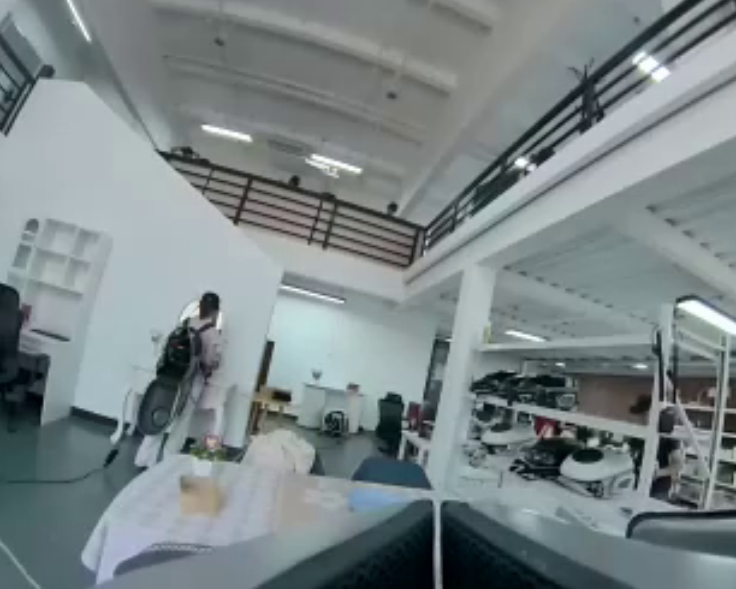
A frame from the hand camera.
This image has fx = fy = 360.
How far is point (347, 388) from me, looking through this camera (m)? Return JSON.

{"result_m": 5.965}

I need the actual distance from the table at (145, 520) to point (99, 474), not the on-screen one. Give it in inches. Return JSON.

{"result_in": 84.1}

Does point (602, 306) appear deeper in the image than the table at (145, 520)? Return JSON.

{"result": true}

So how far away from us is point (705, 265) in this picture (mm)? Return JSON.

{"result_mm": 2036}

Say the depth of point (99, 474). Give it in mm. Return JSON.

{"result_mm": 2135}

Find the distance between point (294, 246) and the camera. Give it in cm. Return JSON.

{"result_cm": 531.2}

